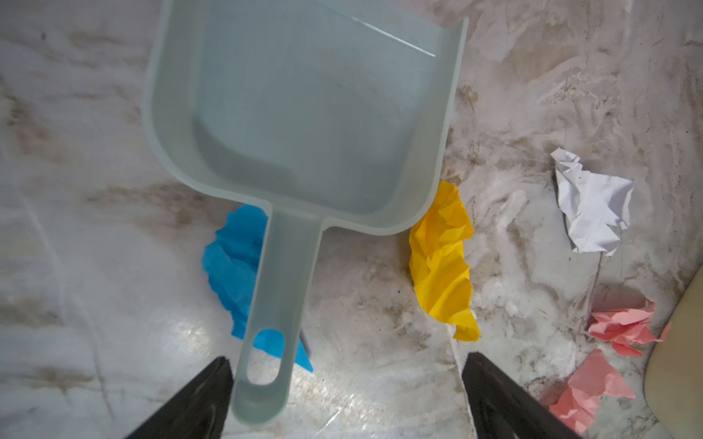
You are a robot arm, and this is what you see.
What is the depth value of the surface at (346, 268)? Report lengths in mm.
It's roughly 134 millimeters from the lens.

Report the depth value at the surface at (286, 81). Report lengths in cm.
Looks like 11.8 centimeters.

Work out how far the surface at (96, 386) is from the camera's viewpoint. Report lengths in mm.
The depth is 110 millimeters.

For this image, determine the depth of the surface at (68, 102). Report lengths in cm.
I'd estimate 9.9 centimeters.

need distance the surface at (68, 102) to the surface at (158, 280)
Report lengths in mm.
It comes to 75 millimeters.

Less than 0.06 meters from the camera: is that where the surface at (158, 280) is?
no

